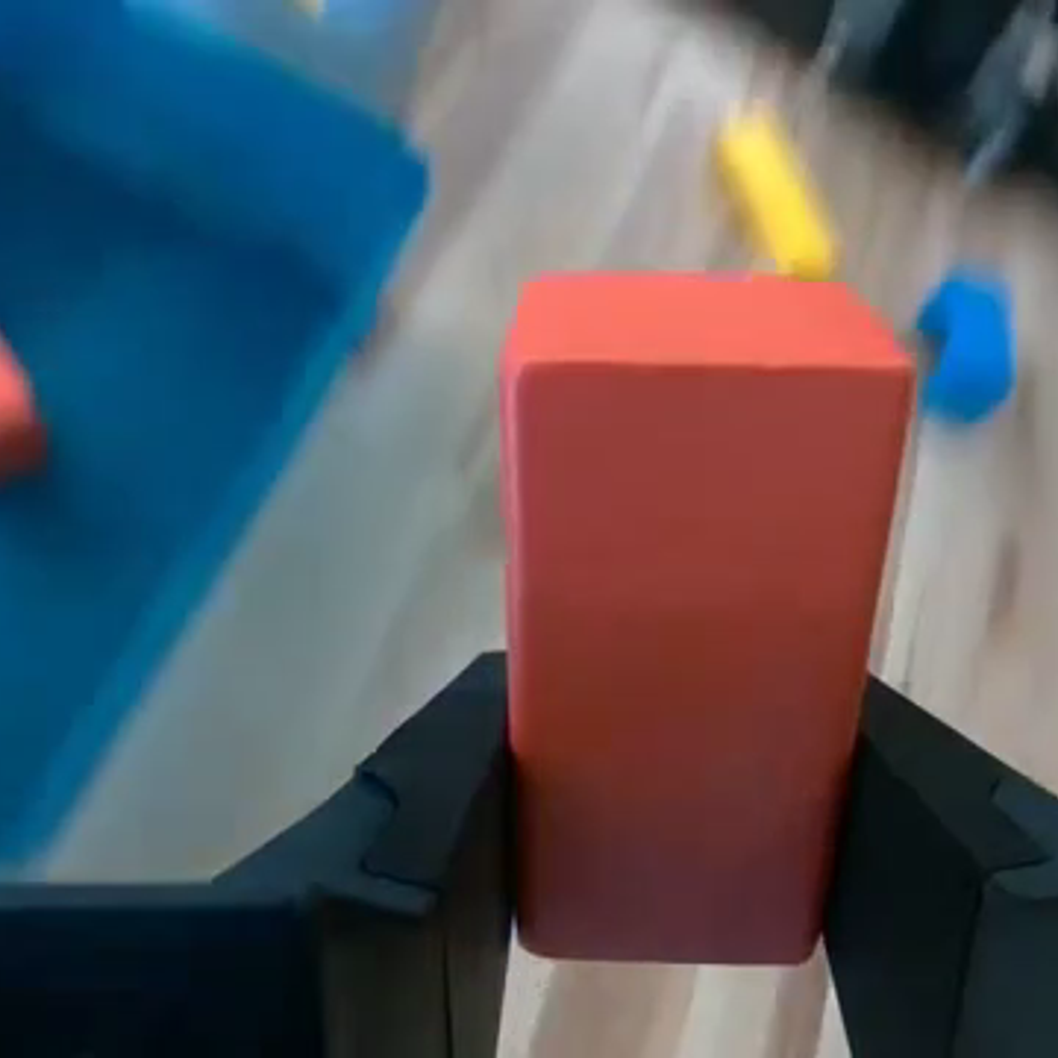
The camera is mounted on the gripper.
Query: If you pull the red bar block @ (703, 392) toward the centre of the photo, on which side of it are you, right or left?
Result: left
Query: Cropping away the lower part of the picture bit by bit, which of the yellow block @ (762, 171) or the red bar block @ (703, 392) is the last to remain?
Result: the yellow block
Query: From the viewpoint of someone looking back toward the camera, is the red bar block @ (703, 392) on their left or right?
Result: left
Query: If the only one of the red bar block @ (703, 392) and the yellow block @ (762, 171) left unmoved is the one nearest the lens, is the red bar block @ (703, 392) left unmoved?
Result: yes
